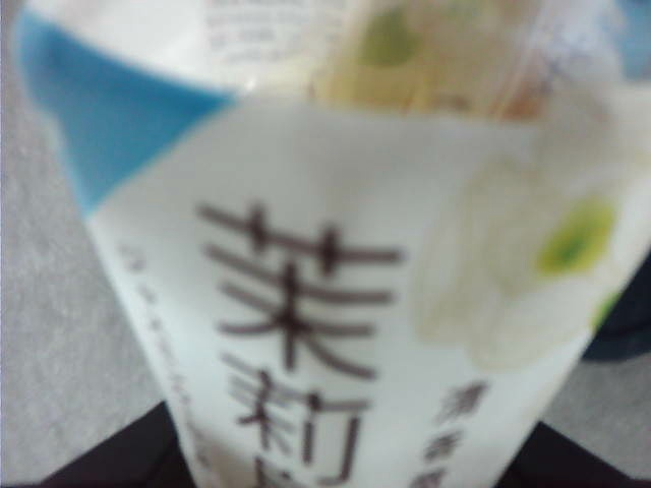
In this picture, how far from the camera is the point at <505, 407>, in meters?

Looks like 0.088m.

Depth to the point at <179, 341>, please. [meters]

Estimated at 0.066m.

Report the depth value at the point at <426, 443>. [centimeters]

7.9cm or so.

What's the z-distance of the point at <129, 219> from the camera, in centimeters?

The depth is 7.8cm.

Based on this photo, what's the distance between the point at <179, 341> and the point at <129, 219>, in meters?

~0.025m

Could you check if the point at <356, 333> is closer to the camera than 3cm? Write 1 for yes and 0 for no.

0

